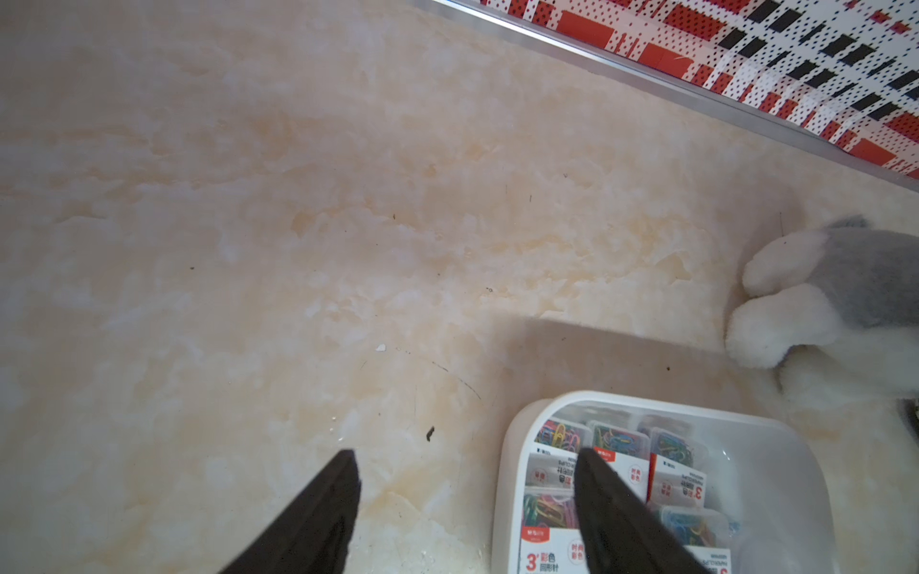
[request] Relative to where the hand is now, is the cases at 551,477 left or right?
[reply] right
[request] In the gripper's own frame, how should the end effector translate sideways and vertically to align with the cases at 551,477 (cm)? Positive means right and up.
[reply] [6.2, -12.8]
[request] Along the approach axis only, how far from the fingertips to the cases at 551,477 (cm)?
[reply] 8.3
